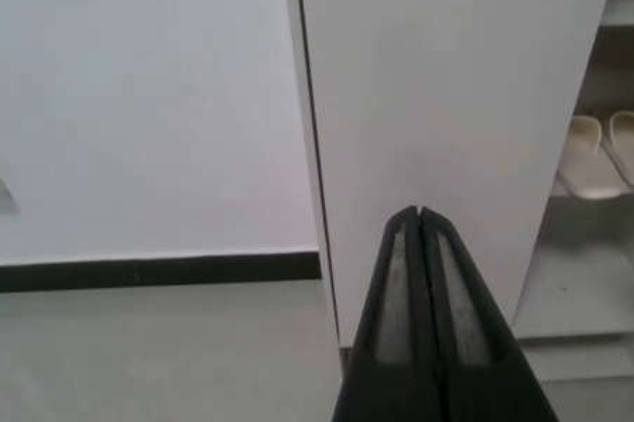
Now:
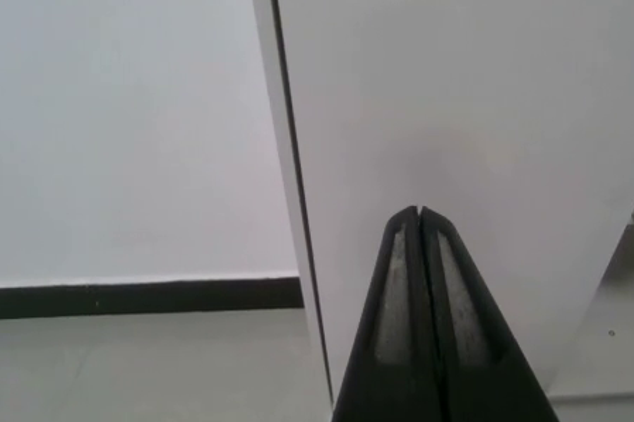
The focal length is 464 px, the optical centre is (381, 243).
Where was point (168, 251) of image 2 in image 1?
[199, 230]
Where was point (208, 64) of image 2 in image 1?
[239, 75]
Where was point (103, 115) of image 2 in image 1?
[154, 116]
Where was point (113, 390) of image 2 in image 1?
[155, 345]
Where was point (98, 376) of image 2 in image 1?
[141, 334]
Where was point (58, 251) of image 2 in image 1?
[107, 230]
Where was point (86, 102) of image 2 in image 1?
[141, 106]
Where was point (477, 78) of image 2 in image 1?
[440, 91]
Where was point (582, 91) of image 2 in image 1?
[509, 98]
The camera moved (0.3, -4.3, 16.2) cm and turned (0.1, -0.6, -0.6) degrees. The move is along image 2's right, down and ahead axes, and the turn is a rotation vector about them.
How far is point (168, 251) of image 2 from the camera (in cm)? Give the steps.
Match in image 1: (199, 230)
Lens distortion: small
Corrected for the turn = (199, 230) rotated by (-0.1, 0.6, 0.6) degrees = (205, 229)
Disparity in x = 205 - 168 = 37 px
Pixels from centre = 205 - 381 = -176 px
Depth = (focal length * move right - pixels from centre * move ahead) / disparity = (464 * 0.3 - (-176) * 16.2) / 37 = (139.2 - (-2851.2)) / 37 = 2990.4 / 37 = 80.8 cm
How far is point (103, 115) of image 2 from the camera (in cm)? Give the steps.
Match in image 1: (154, 116)
Lens distortion: small
Corrected for the turn = (154, 116) rotated by (-0.1, 0.6, 0.6) degrees = (161, 115)
Disparity in x = 161 - 103 = 58 px
Pixels from centre = 161 - 381 = -220 px
Depth = (focal length * move right - pixels from centre * move ahead) / disparity = (464 * 0.3 - (-220) * 16.2) / 58 = (139.2 - (-3564)) / 58 = 3703.2 / 58 = 63.8 cm
